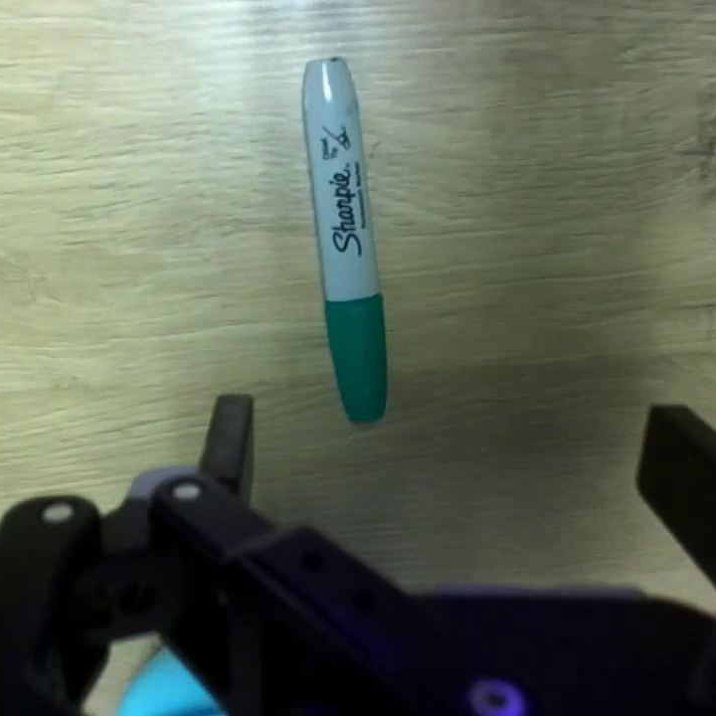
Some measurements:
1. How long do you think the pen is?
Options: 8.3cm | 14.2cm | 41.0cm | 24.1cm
14.2cm
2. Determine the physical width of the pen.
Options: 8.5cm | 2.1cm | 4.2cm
2.1cm
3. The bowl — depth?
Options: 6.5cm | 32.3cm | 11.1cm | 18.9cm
32.3cm
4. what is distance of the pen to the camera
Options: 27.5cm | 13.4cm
27.5cm
